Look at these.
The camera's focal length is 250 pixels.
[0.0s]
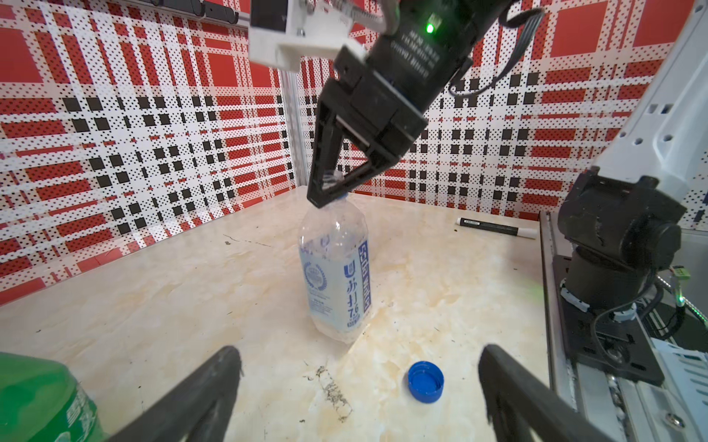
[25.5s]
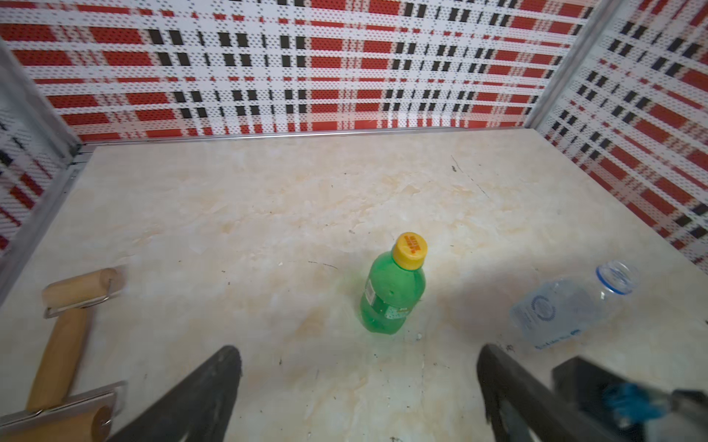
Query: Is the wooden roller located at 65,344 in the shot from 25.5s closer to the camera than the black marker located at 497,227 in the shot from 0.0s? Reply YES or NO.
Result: YES
